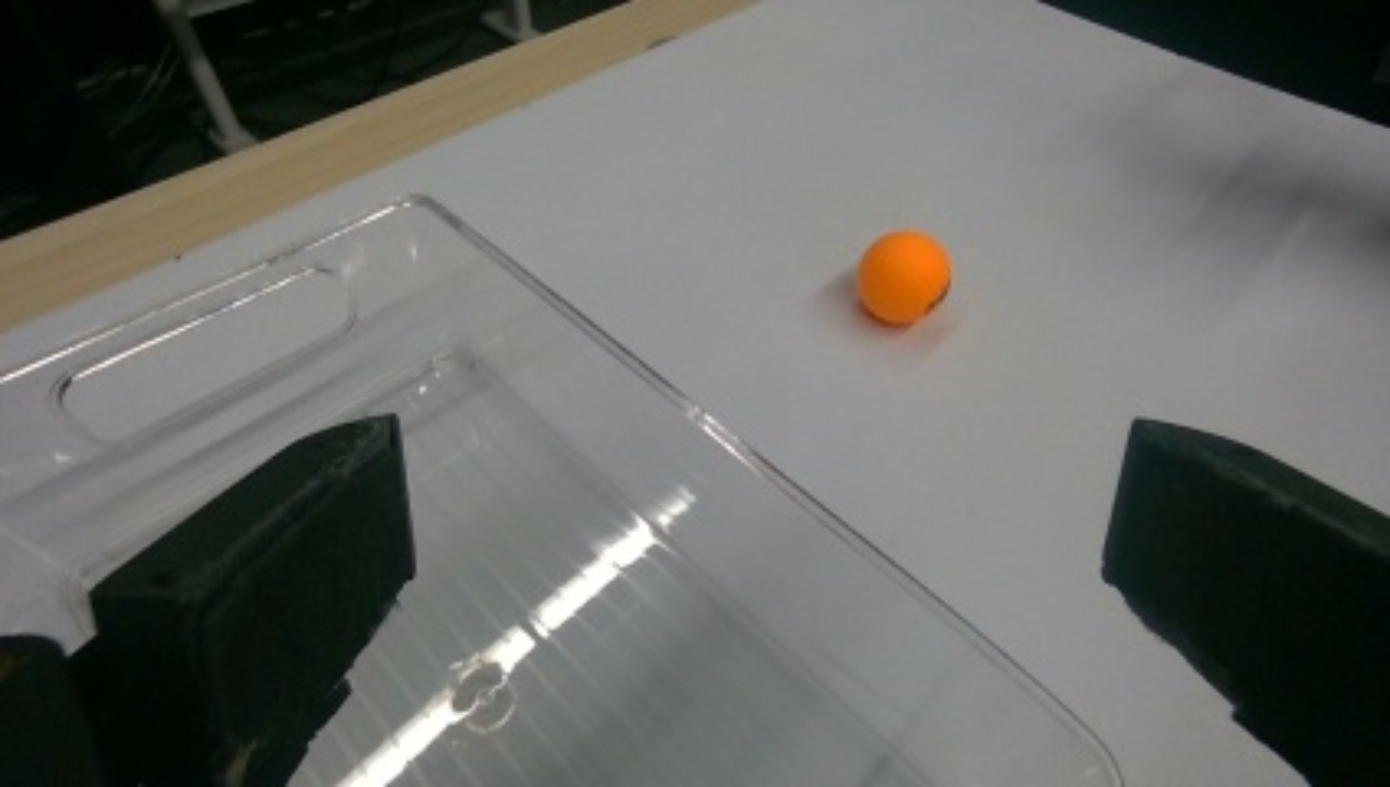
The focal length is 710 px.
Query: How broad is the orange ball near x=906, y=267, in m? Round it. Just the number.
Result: 0.04
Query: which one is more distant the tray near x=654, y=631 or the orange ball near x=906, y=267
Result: orange ball
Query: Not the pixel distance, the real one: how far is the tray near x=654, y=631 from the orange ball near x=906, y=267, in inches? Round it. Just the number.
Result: 7
